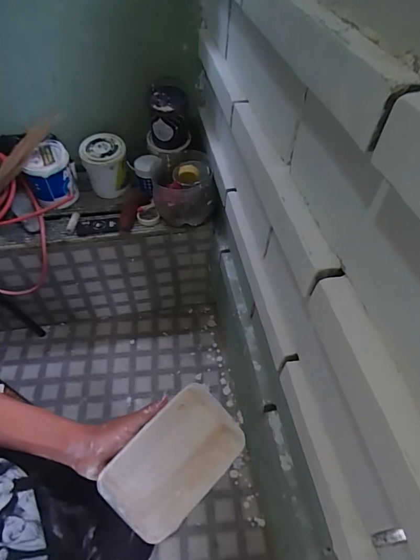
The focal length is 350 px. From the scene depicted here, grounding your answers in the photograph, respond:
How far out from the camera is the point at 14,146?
1.28m

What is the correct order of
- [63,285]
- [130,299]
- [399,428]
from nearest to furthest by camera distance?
[399,428]
[63,285]
[130,299]

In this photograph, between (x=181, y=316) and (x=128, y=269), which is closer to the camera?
(x=128, y=269)

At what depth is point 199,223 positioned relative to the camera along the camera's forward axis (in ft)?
4.50

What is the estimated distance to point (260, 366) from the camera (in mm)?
1057

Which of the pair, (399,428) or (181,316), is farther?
(181,316)

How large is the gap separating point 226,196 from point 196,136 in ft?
1.07

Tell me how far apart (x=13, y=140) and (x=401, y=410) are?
1.43m

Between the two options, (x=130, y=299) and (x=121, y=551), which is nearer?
(x=121, y=551)

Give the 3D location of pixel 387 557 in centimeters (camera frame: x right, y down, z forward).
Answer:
(27.4, 42.8, 54.6)

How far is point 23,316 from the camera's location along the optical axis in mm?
1483

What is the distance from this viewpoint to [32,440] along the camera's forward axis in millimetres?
434

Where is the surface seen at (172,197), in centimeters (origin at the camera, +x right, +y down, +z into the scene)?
(-13.8, -30.2, 129.1)

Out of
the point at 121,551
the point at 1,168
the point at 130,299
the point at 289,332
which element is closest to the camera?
the point at 289,332

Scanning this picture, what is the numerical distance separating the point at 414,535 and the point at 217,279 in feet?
4.05

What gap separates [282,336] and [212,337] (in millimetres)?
908

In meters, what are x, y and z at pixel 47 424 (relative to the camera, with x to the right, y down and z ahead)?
(-0.203, 0.180, 0.443)

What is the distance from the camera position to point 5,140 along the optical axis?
4.235 feet

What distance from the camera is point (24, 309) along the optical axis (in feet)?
5.08

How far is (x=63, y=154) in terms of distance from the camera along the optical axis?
52.56 inches

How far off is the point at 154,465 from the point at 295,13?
2.377 ft

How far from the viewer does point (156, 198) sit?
1331mm

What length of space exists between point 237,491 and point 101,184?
1.29 metres
